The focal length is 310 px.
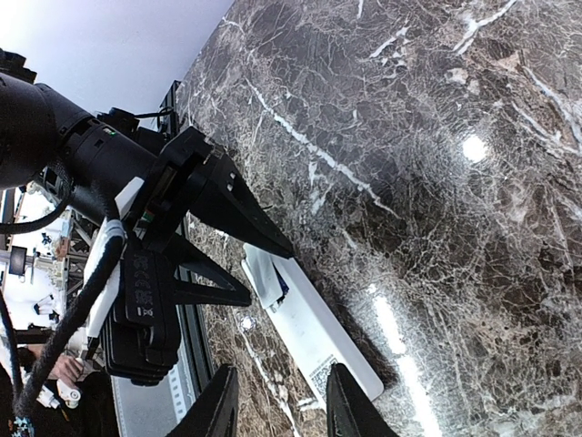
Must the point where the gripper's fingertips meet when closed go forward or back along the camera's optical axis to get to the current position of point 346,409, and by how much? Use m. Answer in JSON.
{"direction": "back", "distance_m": 0.027}

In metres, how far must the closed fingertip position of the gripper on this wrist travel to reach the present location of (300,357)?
0.102

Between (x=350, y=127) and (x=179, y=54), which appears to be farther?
(x=179, y=54)

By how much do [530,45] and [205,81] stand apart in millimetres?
462

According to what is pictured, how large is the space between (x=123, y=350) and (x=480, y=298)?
0.530 ft

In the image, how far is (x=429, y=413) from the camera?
0.136m

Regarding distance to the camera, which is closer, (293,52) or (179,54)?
(293,52)

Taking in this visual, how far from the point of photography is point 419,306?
0.517 feet

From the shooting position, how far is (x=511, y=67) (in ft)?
0.434

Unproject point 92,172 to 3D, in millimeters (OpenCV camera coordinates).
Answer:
(-102, -25, 146)

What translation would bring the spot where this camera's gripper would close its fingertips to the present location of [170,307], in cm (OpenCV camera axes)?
(-4.2, -1.9, 1.5)

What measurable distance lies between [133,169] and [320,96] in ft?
0.560

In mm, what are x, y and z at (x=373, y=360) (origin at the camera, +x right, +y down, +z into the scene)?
(55, 86, 171)

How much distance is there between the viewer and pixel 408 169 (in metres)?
0.180

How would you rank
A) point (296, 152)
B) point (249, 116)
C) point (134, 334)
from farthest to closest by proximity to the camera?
point (249, 116) > point (296, 152) > point (134, 334)

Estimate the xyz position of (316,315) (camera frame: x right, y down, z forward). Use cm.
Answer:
(2.2, 6.0, 18.7)

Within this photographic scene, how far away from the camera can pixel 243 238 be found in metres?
0.178

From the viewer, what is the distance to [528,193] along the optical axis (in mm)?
122

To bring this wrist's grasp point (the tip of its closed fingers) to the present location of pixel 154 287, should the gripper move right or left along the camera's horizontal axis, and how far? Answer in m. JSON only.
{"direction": "left", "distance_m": 0.050}

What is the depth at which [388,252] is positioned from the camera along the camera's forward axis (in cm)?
18.1

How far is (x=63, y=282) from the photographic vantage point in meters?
2.503

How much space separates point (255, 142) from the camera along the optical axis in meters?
0.316

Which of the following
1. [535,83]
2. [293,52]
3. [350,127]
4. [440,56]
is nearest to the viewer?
[535,83]

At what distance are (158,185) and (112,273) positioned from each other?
0.062 m

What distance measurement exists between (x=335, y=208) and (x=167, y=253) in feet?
0.396

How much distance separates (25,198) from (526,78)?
4266 mm

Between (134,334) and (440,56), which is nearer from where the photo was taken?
(134,334)
